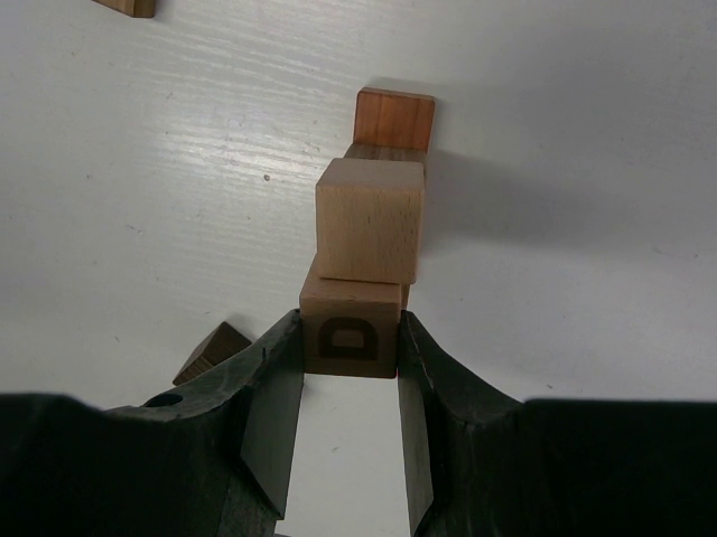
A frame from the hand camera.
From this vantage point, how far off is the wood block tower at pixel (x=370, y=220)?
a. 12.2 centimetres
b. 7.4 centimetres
a

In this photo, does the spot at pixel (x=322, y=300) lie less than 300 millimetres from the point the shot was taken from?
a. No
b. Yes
b

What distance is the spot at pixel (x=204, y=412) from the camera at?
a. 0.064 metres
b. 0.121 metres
a

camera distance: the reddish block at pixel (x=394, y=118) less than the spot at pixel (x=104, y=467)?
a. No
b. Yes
a

